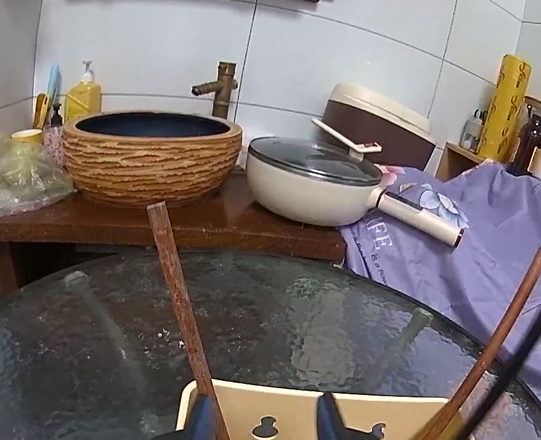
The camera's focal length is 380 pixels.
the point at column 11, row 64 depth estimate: 72.6 centimetres
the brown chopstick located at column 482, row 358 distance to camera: 16.0 centimetres
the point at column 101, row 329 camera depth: 39.0 centimetres
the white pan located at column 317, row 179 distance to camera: 67.7 centimetres
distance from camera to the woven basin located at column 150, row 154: 62.3 centimetres
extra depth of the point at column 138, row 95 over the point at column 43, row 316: 58.5 centimetres
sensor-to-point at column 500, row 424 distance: 34.3 centimetres
